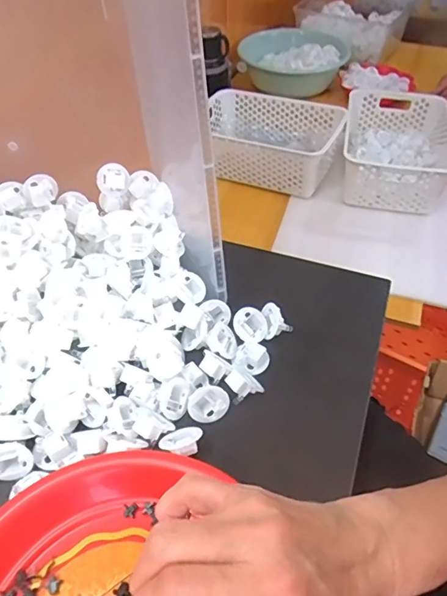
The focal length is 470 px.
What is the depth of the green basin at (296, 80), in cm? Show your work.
Opposite edges: (237, 47), (345, 65)
Real span: about 31.7 cm
Span in pixels = sqrt((345 - 237)^2 + (65 - 47)^2) = 109 px
Distance = focal length * real span / span in pixels = 470 * 31.7 / 109 = 136.7 cm
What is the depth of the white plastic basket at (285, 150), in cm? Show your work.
Opposite edges: (209, 119), (342, 142)
Real span: about 30.0 cm
Span in pixels = sqrt((342 - 209)^2 + (142 - 119)^2) = 135 px
Distance = focal length * real span / span in pixels = 470 * 30.0 / 135 = 104.4 cm
